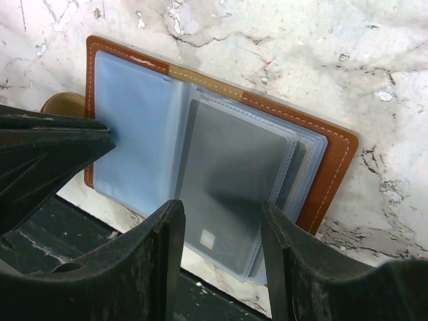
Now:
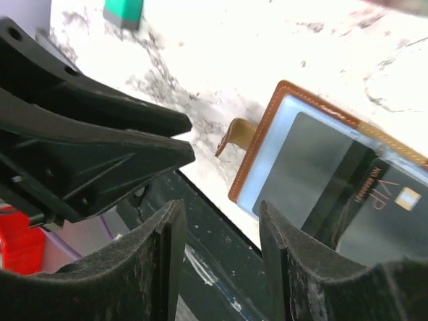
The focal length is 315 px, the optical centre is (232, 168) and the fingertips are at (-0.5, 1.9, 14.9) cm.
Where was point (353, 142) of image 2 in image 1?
[172, 90]
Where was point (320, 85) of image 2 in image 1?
[123, 33]
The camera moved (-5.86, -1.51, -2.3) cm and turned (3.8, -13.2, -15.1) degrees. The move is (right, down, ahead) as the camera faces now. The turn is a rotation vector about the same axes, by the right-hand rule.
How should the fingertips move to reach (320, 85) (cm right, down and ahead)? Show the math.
In image 1: (123, 33)
Lens distortion: small
Corrected for the turn = (123, 33) rotated by (-3.8, 13.2, 15.1) degrees = (234, 49)
Parallax in x = 234 − 320 = -86 px
Pixels from centre = 234 − 232 = 2 px
Depth = (focal length × move right − pixels from centre × move ahead) / parallax = (315 × (-5.86) − 2 × (-2.3)) / (-86) = (-1845.9 − (-4.6)) / (-86) = -1841.3 / (-86) = 21.4 cm
Right of the camera = (x − centre x) × depth / focal length = (320 − 232) × 21.4 / 315 = 6.0 cm
Down from the camera = (y − centre y) × depth / focal length = (85 − 168) × 21.4 / 315 = -5.6 cm
Offset = (right, down, depth) − fingertips = (6.0, -5.6, 21.4) − (-0.5, 1.9, 14.9) = (6.5, -7.5, 6.5) cm
Between the fingers? no
